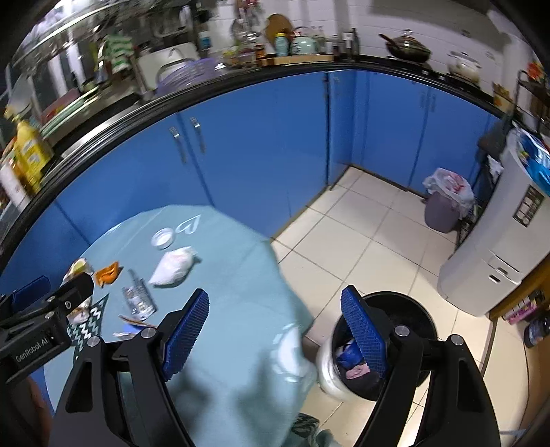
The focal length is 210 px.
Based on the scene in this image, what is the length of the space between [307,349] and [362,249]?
1.796 ft

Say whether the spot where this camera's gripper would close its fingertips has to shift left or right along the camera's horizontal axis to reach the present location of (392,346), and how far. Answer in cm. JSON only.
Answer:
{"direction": "right", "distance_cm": 4.5}

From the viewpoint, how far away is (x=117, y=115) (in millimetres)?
601

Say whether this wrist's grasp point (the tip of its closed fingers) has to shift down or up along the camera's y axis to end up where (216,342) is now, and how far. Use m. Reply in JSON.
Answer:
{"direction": "down", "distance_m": 0.089}

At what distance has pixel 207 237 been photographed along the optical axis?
0.33 metres

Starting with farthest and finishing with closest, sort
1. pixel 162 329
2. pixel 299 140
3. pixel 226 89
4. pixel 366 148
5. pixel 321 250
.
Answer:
pixel 366 148 > pixel 321 250 > pixel 299 140 > pixel 226 89 > pixel 162 329

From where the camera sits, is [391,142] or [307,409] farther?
[391,142]

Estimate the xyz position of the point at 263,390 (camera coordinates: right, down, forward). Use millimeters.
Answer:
(-12, 162, 175)

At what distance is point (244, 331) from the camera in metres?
0.22

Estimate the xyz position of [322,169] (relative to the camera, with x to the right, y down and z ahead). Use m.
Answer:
(0.272, -0.366, 1.133)

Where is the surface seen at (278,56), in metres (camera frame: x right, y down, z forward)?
(0.024, -1.183, 1.044)

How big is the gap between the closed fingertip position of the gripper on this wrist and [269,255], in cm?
16.7

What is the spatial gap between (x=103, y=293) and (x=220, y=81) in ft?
1.92

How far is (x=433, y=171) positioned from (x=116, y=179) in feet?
4.84

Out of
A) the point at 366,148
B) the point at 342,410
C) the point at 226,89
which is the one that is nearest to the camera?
the point at 226,89

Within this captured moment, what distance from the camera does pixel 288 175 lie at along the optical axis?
91.6 centimetres

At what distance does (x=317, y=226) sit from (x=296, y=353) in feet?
3.09

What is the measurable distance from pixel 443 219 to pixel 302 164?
848mm

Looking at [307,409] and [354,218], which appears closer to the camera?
[307,409]

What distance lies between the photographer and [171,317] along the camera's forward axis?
0.08 metres

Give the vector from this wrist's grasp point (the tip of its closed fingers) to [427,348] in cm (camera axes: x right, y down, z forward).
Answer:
(6.1, 1.0, -6.9)

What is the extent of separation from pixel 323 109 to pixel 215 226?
85.1 centimetres

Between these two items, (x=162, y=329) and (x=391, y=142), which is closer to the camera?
(x=162, y=329)

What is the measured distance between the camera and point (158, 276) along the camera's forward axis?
266 mm

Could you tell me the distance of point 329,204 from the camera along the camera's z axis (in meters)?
1.21

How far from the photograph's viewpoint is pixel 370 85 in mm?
909

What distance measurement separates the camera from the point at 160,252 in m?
0.32
